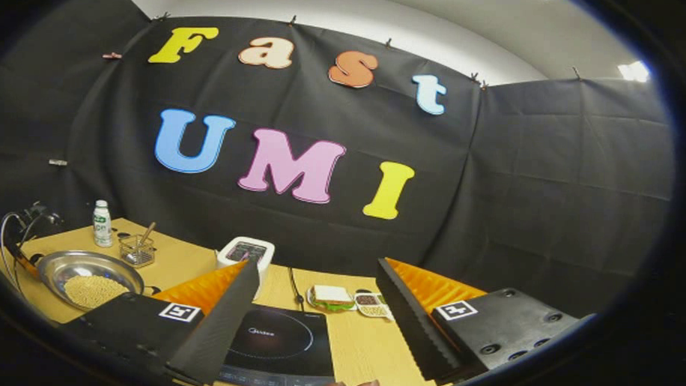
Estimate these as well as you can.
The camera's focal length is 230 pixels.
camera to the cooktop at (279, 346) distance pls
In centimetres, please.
34
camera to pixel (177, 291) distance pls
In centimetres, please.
8
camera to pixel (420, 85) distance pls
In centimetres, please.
88
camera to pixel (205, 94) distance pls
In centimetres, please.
72
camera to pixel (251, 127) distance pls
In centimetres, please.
79
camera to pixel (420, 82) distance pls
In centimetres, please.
88
